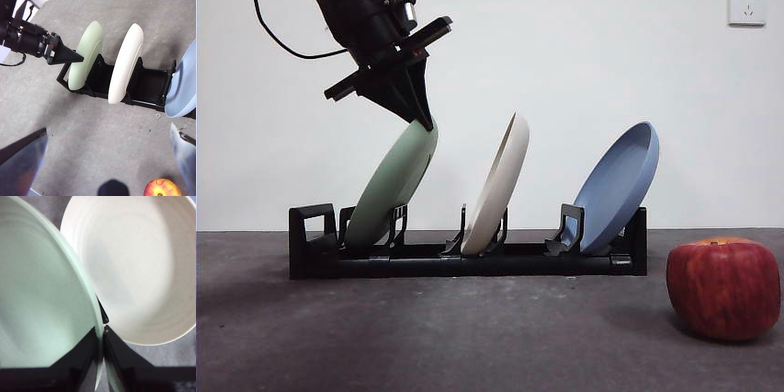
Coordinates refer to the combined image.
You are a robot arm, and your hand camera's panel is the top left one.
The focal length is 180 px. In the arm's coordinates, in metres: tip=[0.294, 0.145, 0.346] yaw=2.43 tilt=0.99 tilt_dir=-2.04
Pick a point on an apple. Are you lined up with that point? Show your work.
Apple: at (162, 189)
Where the gripper would land, going straight down: (158, 184)
Offset right in the image ≈ 0.006 m
Offset up in the image ≈ -0.008 m
Image right, in the arm's axes = (cos(yaw), sin(yaw)) = (cos(2.43), sin(2.43)) = (-0.757, 0.653)
Image up, in the arm's axes = (-sin(yaw), cos(yaw)) = (-0.653, -0.757)
Move = offset right · image right + offset up · image up = 0.006 · (-0.757, 0.653) + (-0.008) · (-0.653, -0.757) = (0.001, 0.010) m
New position = tip + move = (0.294, 0.145) + (0.001, 0.010) = (0.295, 0.155) m
Distance to move = √(0.001² + 0.010²) = 0.010 m
Lined up (within 0.02 m)? 0.010 < 0.02, so yes
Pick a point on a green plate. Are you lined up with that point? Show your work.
Green plate: at (86, 53)
Where the gripper would land, going straight down: (158, 184)
Offset right in the image ≈ -0.119 m
Offset up in the image ≈ 0.277 m
Image right, in the arm's axes = (cos(yaw), sin(yaw)) = (cos(2.43), sin(2.43)) = (-0.757, 0.653)
Image up, in the arm's axes = (-sin(yaw), cos(yaw)) = (-0.653, -0.757)
Move = offset right · image right + offset up · image up = -0.119 · (-0.757, 0.653) + 0.277 · (-0.653, -0.757) = (-0.091, -0.287) m
New position = tip + move = (0.294, 0.145) + (-0.091, -0.287) = (0.203, -0.142) m
Distance to move = √((-0.091)² + (-0.287)²) = 0.301 m
Lined up (within 0.02 m)? 0.301 ≥ 0.02, so no
